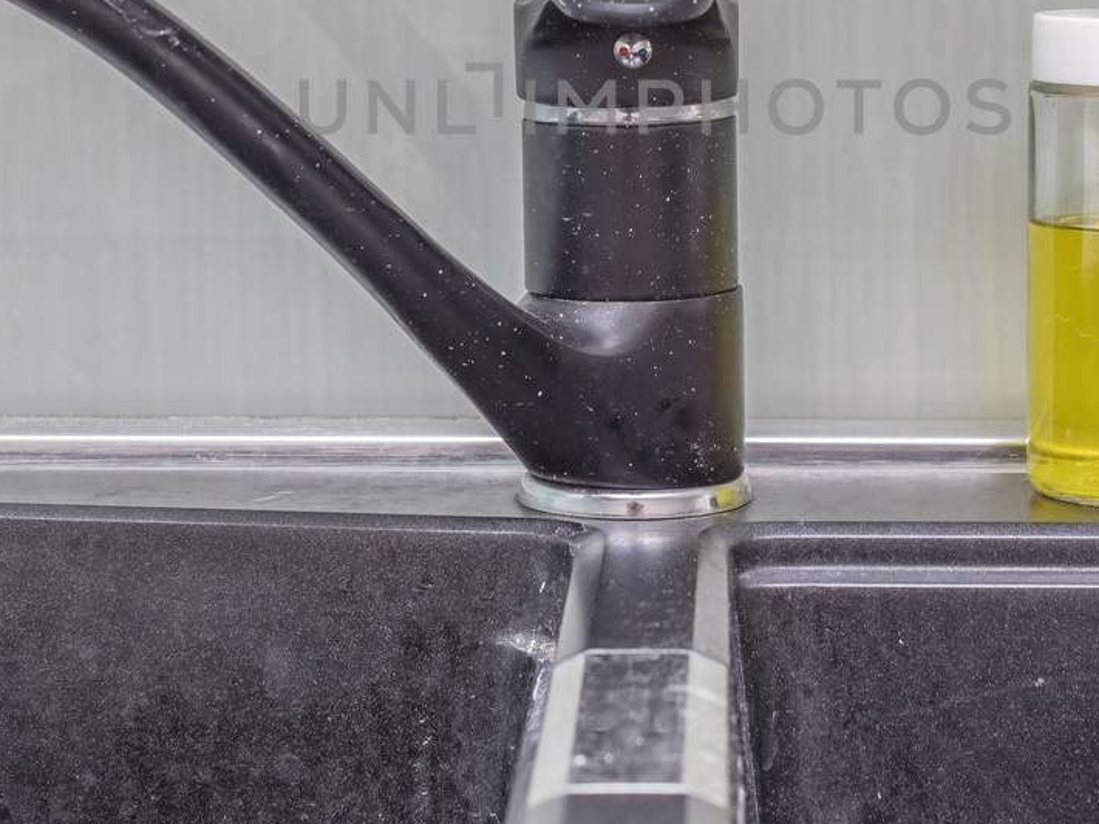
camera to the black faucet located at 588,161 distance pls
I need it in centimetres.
69.0
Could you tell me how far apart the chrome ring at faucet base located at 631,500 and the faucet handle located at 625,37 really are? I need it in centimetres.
10.5
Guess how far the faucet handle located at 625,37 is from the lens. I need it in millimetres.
679
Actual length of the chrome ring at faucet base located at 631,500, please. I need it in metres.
0.052
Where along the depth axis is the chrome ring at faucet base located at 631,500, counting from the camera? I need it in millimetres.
696
